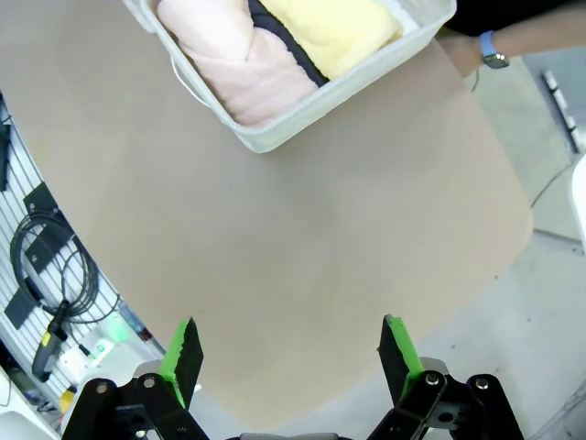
farther one between point (491, 119) and point (124, 199) - point (491, 119)
farther one between point (20, 236) and point (557, 69) - point (557, 69)
farther one between point (558, 206) and point (273, 320) - point (558, 206)
Distance (point (273, 320), point (558, 206)) - 1.84 metres
